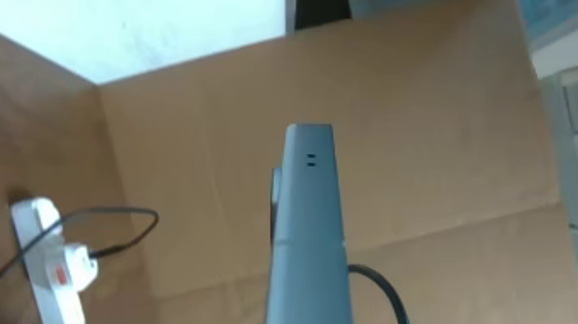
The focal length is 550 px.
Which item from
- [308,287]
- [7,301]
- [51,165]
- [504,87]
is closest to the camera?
[308,287]

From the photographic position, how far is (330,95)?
102.4 cm

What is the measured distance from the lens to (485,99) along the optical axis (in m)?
1.014

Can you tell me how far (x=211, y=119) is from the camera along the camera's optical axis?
1.034 metres

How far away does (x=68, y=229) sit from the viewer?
73.1cm

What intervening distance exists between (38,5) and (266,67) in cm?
45.5

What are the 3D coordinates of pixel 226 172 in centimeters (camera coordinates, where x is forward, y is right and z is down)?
(103.2, -11.5, 2.1)

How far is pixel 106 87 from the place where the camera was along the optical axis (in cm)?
104.5

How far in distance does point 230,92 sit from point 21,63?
38.5 cm

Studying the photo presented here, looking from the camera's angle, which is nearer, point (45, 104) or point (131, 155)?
point (45, 104)

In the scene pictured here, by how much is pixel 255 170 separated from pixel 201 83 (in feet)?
0.614

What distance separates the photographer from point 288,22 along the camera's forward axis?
0.972m

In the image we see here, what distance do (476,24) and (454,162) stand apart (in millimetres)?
250

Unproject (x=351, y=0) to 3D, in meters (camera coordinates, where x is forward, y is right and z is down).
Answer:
(1.040, 0.114, -0.293)

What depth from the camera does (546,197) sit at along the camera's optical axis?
39.70 inches

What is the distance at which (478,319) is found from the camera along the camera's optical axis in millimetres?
1011

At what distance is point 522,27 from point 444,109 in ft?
0.663

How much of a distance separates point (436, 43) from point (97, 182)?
63.8 centimetres

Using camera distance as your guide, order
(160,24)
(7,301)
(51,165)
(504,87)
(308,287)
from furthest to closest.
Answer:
(504,87), (160,24), (51,165), (7,301), (308,287)

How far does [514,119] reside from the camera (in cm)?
101.2

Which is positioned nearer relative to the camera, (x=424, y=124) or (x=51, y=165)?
(x=51, y=165)

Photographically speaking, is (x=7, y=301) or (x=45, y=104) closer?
(x=7, y=301)

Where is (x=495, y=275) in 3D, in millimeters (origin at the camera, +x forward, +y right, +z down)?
(1011, 387, 213)
